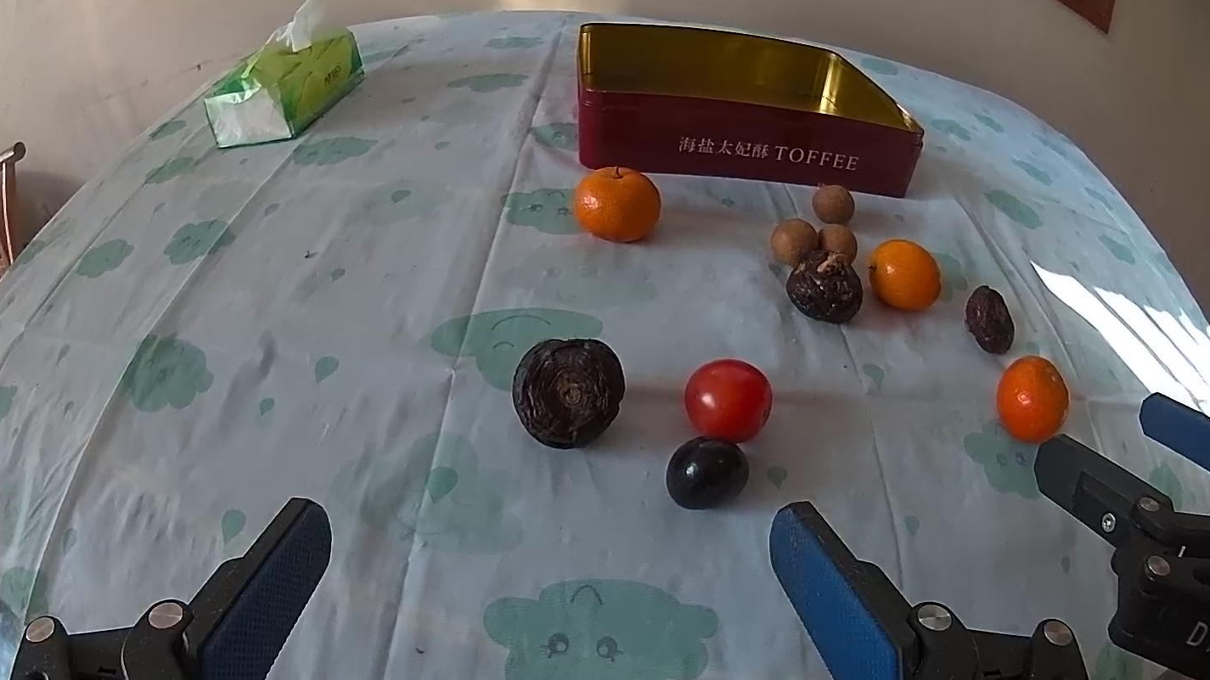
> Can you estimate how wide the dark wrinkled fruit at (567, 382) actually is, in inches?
1.4 in
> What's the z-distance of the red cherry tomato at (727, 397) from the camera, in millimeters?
164 mm
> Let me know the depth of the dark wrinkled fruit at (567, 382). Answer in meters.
0.172 m
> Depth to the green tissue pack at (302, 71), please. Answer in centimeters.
35.5 cm
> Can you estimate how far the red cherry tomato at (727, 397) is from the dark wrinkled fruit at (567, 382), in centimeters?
5.3 cm
